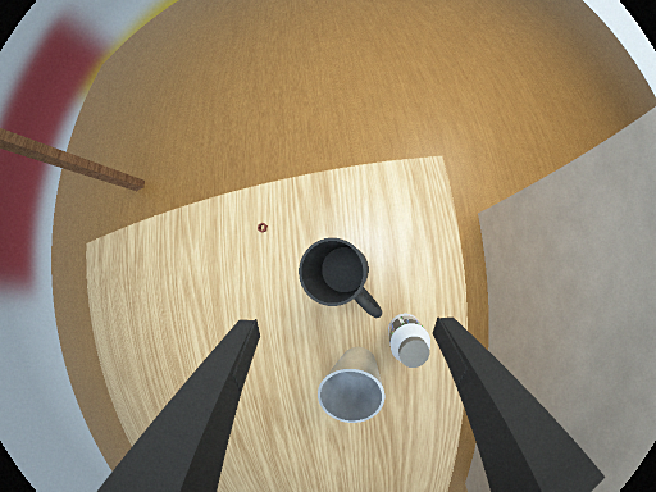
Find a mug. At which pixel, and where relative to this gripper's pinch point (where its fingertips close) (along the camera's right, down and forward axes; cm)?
(336, 274), offset (0.0, -0.6, 19.2)

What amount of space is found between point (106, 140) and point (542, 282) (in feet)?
10.919

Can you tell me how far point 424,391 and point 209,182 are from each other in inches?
50.61

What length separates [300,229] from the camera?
33.0cm

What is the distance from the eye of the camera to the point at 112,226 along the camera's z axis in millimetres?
1346

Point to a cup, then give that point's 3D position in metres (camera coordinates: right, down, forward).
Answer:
(352, 387), at (0.032, 0.183, 0.269)

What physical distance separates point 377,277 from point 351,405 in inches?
6.52

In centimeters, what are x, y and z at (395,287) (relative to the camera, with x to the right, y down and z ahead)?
(8.8, 5.4, 29.9)

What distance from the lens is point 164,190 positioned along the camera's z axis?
1218 millimetres

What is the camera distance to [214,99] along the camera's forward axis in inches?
47.37

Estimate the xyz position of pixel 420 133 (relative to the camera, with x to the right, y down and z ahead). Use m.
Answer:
(0.422, -0.509, 0.939)

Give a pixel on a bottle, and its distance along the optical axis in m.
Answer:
(409, 340), 0.208 m

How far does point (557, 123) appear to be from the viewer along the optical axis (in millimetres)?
772

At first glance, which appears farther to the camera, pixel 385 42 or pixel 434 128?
pixel 385 42

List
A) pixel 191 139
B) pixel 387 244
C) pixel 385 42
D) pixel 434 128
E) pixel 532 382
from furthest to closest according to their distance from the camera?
pixel 191 139 > pixel 385 42 > pixel 434 128 > pixel 532 382 > pixel 387 244

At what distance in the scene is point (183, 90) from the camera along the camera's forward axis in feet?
4.246

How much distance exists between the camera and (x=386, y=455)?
0.902ft

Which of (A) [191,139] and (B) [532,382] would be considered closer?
(B) [532,382]

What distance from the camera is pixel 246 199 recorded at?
1.153 feet

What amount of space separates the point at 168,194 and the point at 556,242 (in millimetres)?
1774
